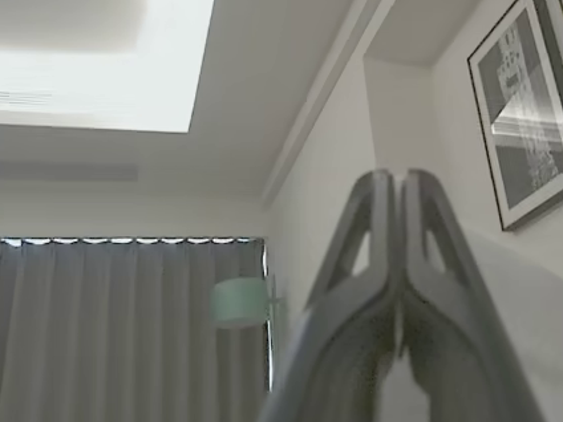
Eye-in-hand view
Input: which is nearer, pixel column 27, row 280 or pixel column 222, row 56
Output: Pixel column 222, row 56.
Input: Pixel column 73, row 162 and pixel column 316, row 89: which one is nearer to the camera?
Output: Pixel column 316, row 89.
Input: How far is pixel column 117, row 406 from where the picture was taken? Report lengths in m.
Output: Around 3.66 m.
